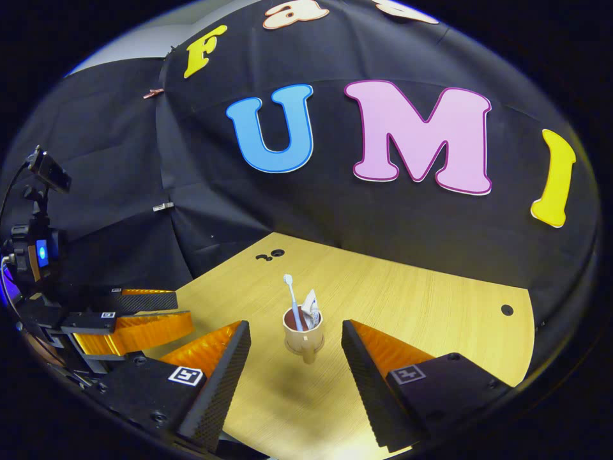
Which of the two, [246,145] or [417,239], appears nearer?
[417,239]

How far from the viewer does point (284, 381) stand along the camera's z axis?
283mm

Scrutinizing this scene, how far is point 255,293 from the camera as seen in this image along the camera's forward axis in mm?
554

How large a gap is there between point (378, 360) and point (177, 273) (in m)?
1.166

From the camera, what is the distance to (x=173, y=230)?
36.27 inches

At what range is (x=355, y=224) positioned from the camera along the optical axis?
654mm

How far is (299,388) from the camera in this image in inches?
10.39

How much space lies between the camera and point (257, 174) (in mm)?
734

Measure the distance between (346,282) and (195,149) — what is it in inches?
36.06

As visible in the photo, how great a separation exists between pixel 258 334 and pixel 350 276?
330 mm

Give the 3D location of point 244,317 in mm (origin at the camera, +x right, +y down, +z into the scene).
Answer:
(-152, 251, 457)

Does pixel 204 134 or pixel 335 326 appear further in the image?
pixel 204 134

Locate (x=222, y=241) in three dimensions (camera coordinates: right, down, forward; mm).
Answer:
(-425, 63, 981)

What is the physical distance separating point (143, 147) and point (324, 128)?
0.876 metres

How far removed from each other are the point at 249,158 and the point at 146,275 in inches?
33.62

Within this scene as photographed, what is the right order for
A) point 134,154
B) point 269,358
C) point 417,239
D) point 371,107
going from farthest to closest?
1. point 134,154
2. point 417,239
3. point 371,107
4. point 269,358

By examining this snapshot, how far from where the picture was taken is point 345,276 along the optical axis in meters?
0.608

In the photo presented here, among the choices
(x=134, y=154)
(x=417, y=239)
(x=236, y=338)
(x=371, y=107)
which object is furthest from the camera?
(x=134, y=154)

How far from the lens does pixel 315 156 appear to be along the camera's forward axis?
58.2 centimetres

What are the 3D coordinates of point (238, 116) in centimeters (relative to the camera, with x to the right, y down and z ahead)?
(-23.1, -46.0, 59.7)

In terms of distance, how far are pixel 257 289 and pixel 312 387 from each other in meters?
0.369

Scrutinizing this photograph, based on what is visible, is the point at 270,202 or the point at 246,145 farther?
the point at 270,202

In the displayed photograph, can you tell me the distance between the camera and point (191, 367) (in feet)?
0.222
